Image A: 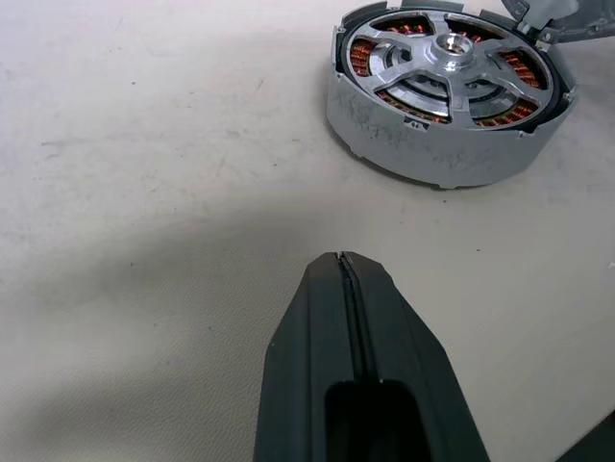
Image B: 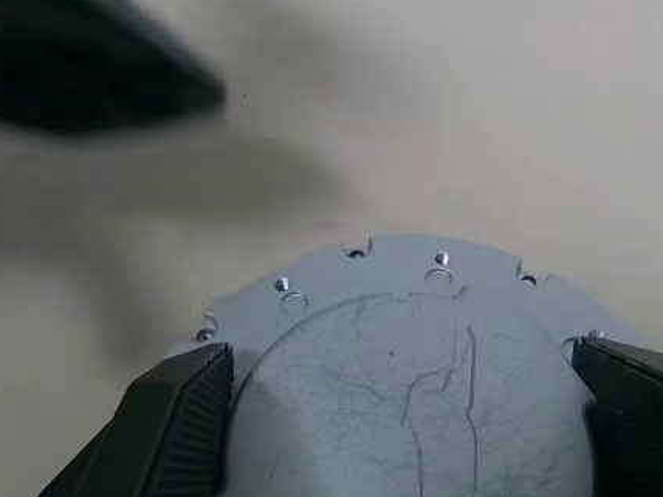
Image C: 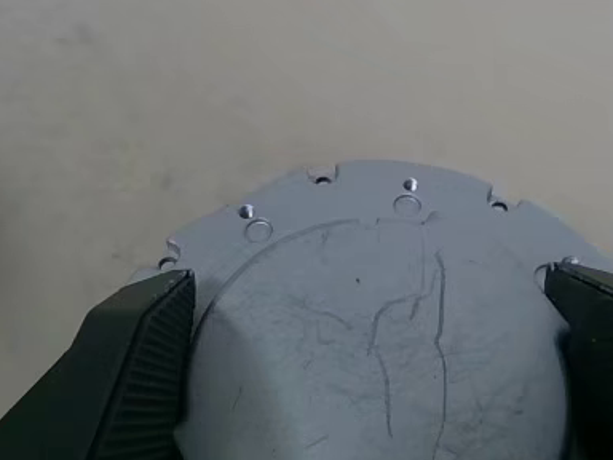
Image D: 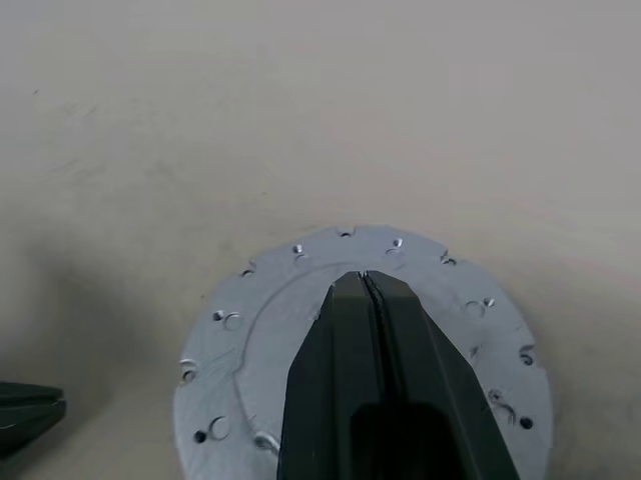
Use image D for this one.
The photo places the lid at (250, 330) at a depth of 10.5 centimetres.
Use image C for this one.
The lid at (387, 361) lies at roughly 8.9 centimetres from the camera.
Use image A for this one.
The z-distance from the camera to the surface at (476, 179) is 13.5 centimetres.
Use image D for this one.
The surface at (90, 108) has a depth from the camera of 22.8 centimetres.
